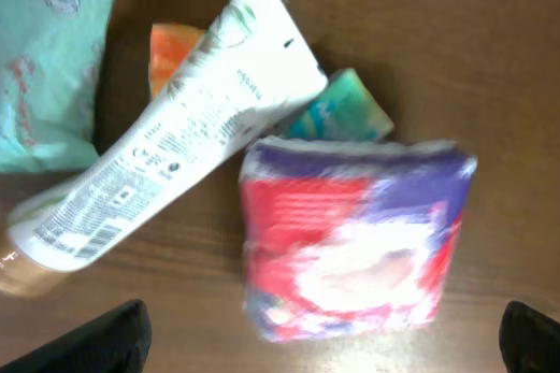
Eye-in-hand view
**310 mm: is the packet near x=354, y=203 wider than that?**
nope

